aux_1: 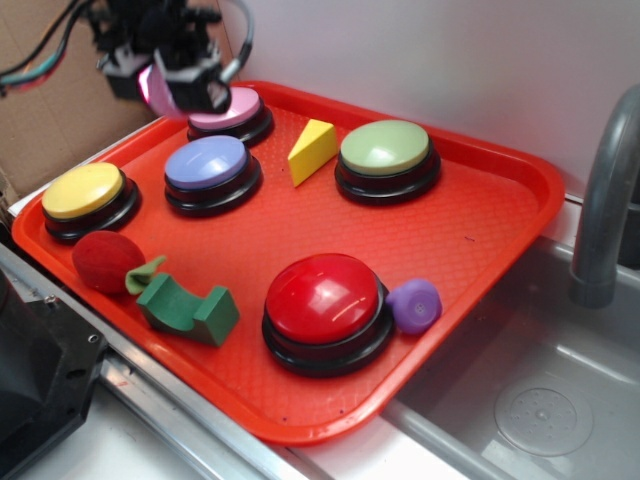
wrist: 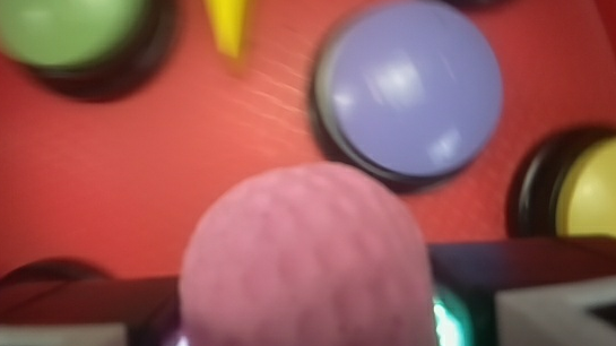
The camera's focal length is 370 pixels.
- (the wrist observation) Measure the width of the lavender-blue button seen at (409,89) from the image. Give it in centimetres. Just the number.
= 7.3
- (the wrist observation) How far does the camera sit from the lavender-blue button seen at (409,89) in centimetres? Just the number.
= 14.5
